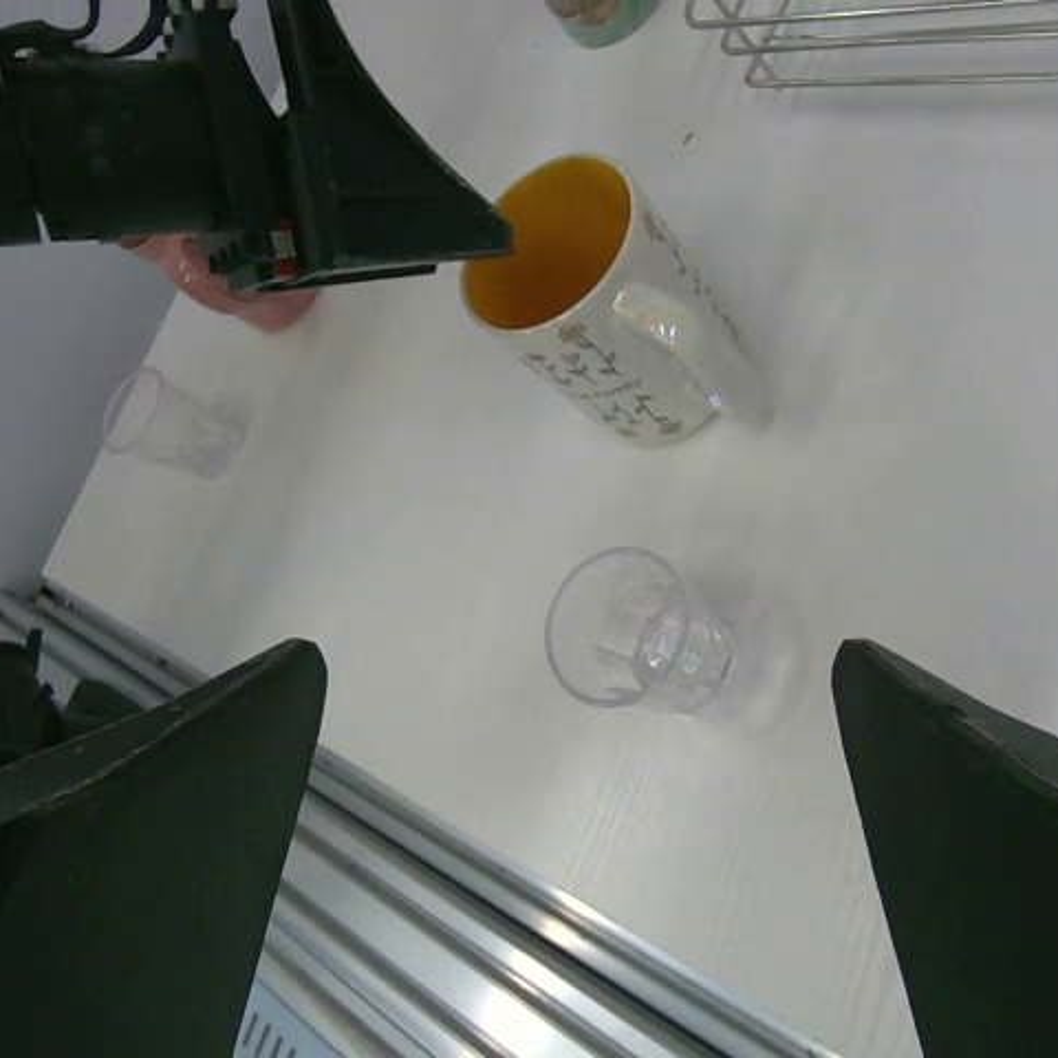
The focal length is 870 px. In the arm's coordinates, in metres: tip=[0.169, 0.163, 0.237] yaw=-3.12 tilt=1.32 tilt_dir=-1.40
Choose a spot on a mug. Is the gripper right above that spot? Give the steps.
Mug: pixel (600, 298)
Going straight down, the gripper lands at: (878, 795)
Gap right in the image ~ -0.057 m
Gap up in the image ~ 0.177 m
Image right, in the arm's axes = (cos(yaw), sin(yaw)) = (cos(-3.12), sin(-3.12)) = (-1.000, -0.022)
Image up, in the arm's axes = (-sin(yaw), cos(yaw)) = (0.022, -1.000)
Move = gap right * image right + gap up * image up = -0.057 * (-1.000, -0.022) + 0.177 * (0.022, -1.000) = (0.061, -0.176) m
Target = tip + move = (0.169, 0.163) + (0.061, -0.176) = (0.230, -0.013) m
Length of the move = sqrt(0.061**2 + (-0.176)**2) = 0.186 m
Lined up (within 0.02 m)? 0.186 >= 0.02, so no
